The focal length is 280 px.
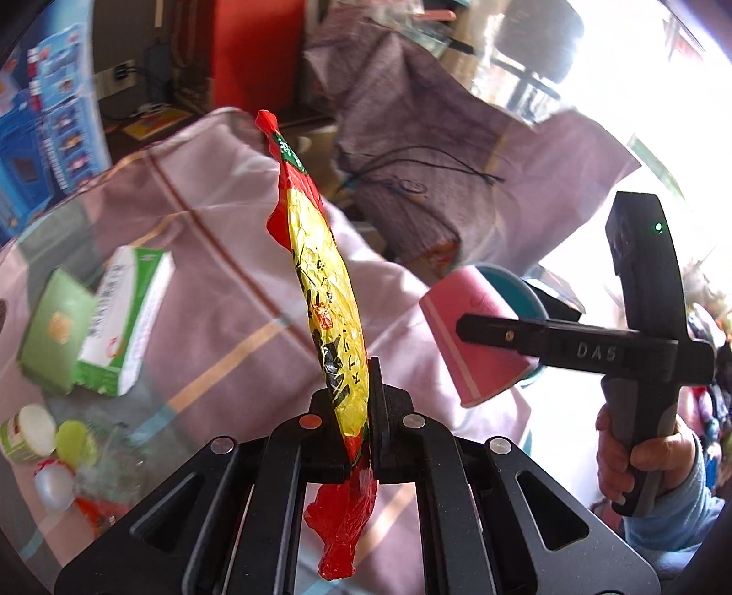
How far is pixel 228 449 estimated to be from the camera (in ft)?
0.20

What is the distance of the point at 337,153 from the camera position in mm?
516

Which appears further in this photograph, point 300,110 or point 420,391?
point 300,110

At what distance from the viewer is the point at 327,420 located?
81mm

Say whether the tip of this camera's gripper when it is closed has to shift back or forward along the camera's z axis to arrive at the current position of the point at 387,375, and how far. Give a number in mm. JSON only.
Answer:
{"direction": "forward", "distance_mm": 117}

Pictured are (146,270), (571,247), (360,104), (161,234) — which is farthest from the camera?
(571,247)

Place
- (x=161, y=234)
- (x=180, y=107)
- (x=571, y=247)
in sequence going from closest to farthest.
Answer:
(x=161, y=234) → (x=180, y=107) → (x=571, y=247)

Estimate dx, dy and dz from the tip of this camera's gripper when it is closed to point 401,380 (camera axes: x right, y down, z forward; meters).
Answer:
(0.041, 0.042, 0.120)

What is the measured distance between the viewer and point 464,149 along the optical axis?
1.904ft

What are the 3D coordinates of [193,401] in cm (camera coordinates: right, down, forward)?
(-14.6, 9.3, 20.8)

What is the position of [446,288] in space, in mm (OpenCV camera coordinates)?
(59, -6, 181)

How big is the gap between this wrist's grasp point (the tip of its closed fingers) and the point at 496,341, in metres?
0.09

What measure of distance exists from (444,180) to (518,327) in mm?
438

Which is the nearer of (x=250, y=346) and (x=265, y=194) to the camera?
(x=250, y=346)

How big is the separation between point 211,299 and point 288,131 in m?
0.44

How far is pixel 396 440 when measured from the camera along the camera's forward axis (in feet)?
0.24

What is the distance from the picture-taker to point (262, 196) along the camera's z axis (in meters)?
0.30

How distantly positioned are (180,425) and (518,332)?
0.27 metres

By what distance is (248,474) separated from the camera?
6.1cm

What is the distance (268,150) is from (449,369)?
17.33 inches

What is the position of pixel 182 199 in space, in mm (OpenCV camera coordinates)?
(-240, -134, 315)

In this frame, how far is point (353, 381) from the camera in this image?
8.1cm

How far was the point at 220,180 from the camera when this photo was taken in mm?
324

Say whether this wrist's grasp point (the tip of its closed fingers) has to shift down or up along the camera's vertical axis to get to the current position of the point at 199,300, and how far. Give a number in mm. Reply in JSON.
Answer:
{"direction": "up", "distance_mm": 31}

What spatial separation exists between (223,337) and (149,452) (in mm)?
137

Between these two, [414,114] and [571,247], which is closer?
[414,114]

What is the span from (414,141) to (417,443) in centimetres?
64.7
